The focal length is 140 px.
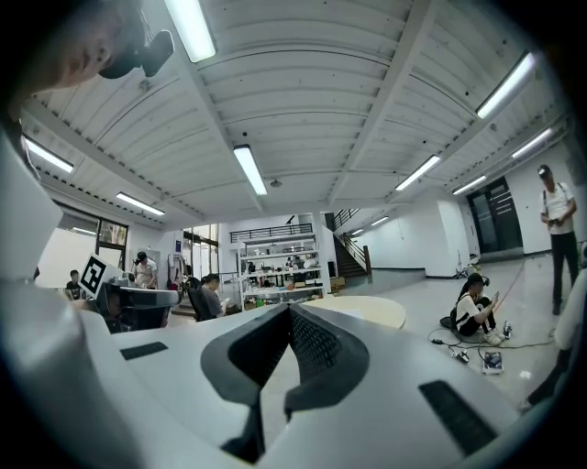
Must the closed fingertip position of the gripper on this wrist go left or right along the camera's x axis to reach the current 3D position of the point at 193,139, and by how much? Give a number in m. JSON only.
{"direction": "left", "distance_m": 1.332}

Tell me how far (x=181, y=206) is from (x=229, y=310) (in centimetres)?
298.5

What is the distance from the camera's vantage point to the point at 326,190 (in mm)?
3379

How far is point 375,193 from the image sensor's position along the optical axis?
3.641m

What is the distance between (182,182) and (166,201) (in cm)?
75.7

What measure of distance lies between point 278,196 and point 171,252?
4.597 meters

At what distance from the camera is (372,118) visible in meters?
1.245

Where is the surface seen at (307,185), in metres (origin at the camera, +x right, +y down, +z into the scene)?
(0.391, -1.201, 3.072)

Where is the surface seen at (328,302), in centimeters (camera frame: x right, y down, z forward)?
(38.9, 67.4, 131.0)

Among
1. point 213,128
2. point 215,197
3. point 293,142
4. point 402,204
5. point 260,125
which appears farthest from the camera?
point 402,204

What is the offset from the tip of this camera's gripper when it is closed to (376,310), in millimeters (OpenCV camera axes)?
(660, 504, 775)

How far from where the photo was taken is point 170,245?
4272 mm

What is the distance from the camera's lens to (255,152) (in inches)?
75.87

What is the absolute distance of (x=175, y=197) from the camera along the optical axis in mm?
2638

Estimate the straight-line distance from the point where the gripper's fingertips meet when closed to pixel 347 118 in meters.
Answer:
2.211

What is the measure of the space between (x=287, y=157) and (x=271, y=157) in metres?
0.261

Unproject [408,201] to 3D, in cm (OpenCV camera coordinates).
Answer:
(404.1, -121.0, 381.5)

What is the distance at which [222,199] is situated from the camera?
125.33 inches

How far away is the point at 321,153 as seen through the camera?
207.8 cm

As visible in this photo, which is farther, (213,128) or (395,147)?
(395,147)

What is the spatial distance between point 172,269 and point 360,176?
21.462 ft

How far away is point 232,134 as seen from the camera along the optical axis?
59.38 inches

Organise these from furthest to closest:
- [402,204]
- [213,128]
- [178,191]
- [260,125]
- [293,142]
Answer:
[402,204] → [178,191] → [293,142] → [260,125] → [213,128]

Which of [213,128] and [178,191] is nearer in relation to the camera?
[213,128]

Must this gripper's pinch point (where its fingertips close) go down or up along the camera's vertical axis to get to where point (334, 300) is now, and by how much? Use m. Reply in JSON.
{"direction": "down", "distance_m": 0.620}

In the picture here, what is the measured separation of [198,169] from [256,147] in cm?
113.0

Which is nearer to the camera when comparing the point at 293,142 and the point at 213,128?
the point at 213,128
